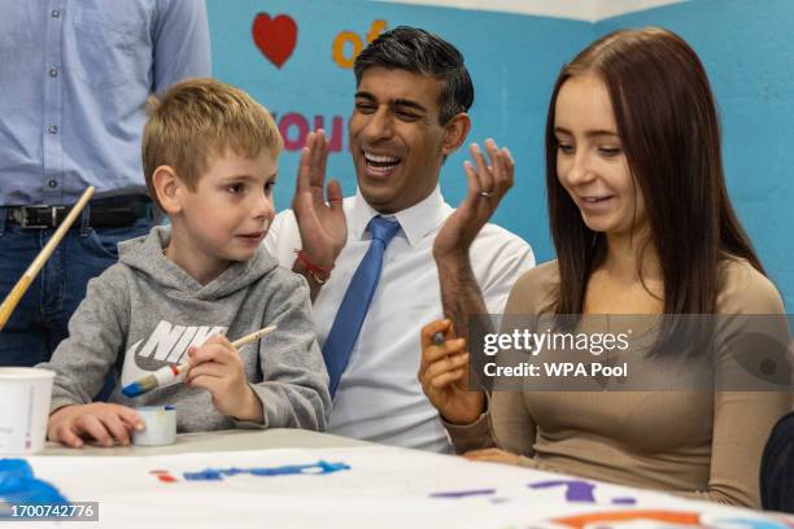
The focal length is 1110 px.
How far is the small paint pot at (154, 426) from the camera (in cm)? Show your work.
Edges: (133, 435), (176, 434)
True size ≈ 4.8 cm
Size in pixels = √((176 − 133)² + (435 − 434)²) = 43 px
Distance = focal length × true size / size in pixels = 1110 × 4.8 / 43 = 123.9 cm
